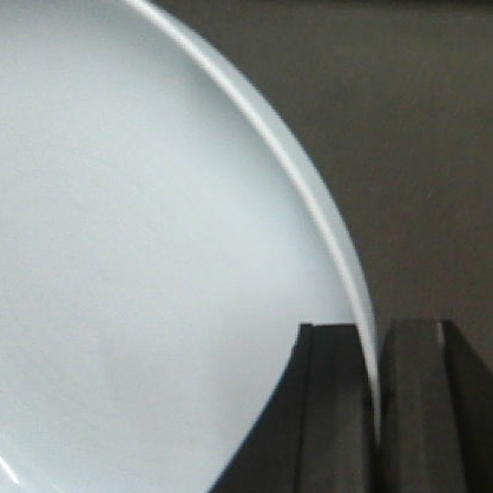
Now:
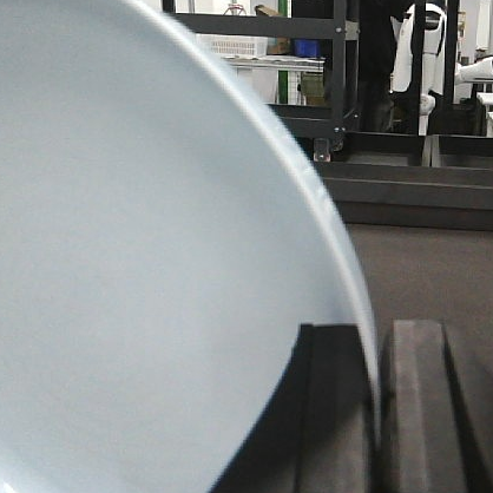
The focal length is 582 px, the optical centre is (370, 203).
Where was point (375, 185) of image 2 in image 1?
out of view
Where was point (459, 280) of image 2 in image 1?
[487, 76]
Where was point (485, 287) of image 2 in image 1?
out of view
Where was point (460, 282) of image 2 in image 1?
[489, 79]
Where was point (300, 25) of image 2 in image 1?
out of view
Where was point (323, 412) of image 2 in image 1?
on the gripper
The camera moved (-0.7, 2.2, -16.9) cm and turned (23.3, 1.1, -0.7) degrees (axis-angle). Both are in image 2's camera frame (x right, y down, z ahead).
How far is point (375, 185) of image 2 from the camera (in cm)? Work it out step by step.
In image 1: out of view, so can't triangulate
Depth by eye ≈ 105.5 cm
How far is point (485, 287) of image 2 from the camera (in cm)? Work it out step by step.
In image 1: out of view, so can't triangulate
Depth by eye ≈ 82.7 cm
